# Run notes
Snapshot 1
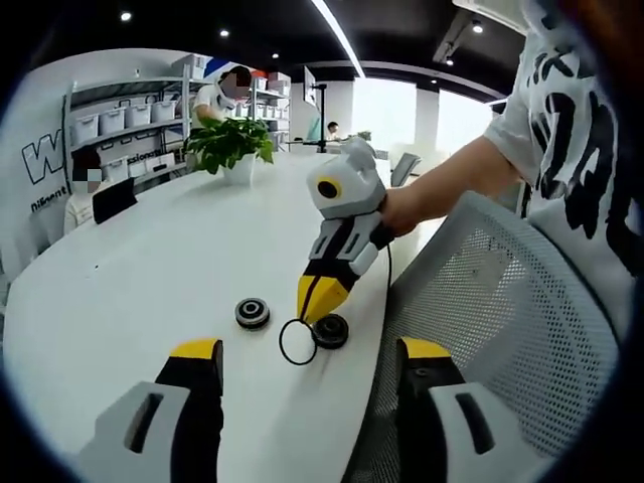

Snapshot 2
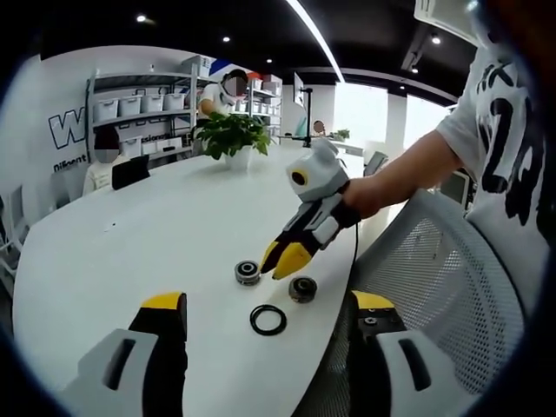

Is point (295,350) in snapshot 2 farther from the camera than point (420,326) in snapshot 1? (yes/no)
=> no
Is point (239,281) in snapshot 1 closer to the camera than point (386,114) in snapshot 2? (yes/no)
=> yes
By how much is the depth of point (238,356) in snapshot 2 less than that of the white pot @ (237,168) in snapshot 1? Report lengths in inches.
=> 24.2 inches
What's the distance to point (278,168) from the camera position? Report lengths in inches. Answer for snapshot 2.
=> about 38.0 inches
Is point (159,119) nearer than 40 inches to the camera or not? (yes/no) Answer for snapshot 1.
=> no
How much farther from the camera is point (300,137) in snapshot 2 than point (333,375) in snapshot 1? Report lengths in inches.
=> 72.8 inches
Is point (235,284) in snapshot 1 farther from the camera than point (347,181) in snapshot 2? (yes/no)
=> yes
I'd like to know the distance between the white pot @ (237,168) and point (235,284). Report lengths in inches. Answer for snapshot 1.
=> about 24.9 inches
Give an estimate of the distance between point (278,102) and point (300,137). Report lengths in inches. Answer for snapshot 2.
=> about 123.3 inches
